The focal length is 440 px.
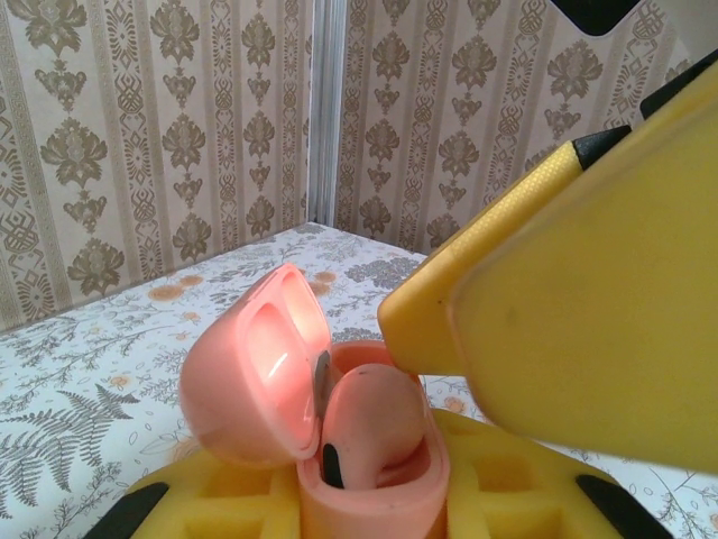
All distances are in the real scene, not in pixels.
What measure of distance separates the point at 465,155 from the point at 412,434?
682mm

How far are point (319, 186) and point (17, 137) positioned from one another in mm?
488

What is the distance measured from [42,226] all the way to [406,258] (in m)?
0.47

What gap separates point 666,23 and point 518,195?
599mm

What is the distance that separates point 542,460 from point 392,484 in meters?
0.02

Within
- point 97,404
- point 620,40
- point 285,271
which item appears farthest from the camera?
point 620,40

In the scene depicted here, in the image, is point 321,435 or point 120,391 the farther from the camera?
point 120,391

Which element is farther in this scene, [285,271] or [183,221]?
[183,221]

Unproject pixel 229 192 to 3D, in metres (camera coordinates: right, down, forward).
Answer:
(-0.208, -0.121, 0.679)

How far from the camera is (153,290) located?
1.754 feet

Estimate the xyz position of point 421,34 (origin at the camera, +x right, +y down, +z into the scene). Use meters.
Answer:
(0.091, -0.366, 0.673)

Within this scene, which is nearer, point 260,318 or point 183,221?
point 260,318

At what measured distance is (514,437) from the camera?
0.238 ft

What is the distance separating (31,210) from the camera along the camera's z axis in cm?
45.5

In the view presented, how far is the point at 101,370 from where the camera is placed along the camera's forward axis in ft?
1.30

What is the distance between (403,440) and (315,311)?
0.145 feet

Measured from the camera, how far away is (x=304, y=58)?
0.74m

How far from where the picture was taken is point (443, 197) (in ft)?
2.42

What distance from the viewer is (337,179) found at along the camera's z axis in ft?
2.76

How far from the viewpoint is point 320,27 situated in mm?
731

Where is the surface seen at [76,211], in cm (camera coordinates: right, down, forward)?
(-32.6, -6.7, 49.4)

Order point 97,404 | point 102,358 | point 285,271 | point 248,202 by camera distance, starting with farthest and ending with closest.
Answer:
point 248,202 > point 102,358 > point 97,404 > point 285,271

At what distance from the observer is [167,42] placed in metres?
0.53
